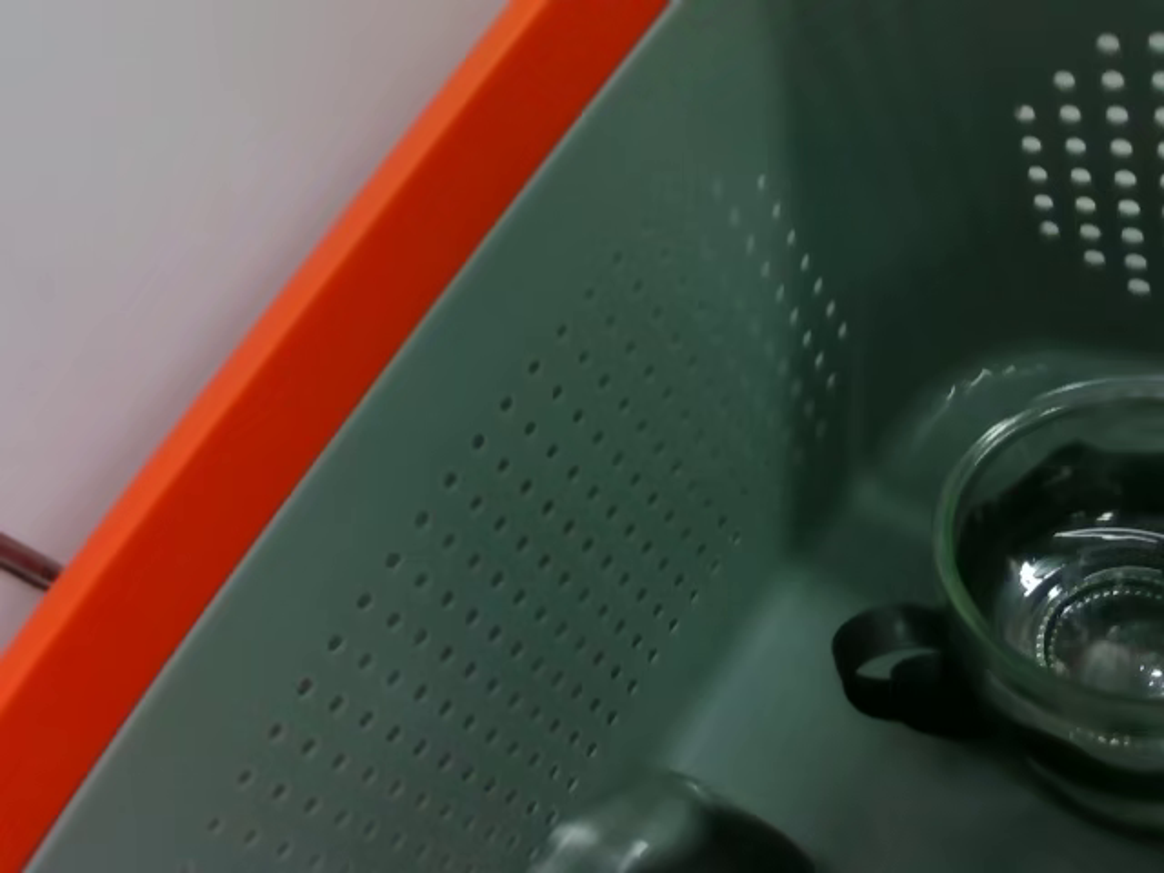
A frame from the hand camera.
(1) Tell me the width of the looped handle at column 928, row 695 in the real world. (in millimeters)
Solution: 25 mm
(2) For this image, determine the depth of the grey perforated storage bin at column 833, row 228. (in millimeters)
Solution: 285 mm
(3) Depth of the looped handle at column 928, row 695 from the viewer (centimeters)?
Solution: 24.9 cm
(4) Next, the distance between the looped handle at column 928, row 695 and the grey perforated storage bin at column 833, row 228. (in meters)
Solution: 0.118 m
